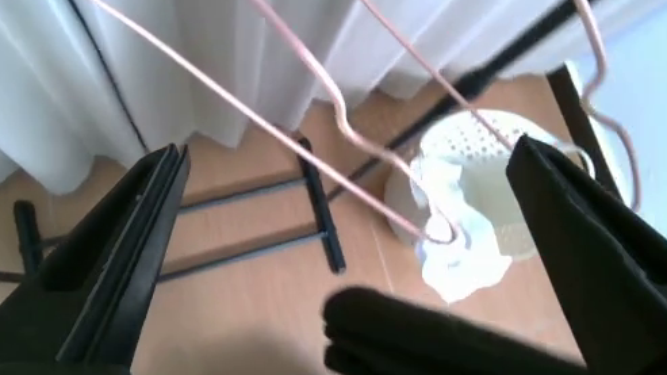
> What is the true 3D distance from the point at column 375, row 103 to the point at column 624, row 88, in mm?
772 mm
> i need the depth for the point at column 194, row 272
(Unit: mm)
1193 mm
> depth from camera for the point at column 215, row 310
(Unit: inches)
46.8 in
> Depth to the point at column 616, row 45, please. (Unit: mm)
1392 mm
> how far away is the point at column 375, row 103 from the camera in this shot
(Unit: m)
1.478 m
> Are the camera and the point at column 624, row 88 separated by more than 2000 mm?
nope
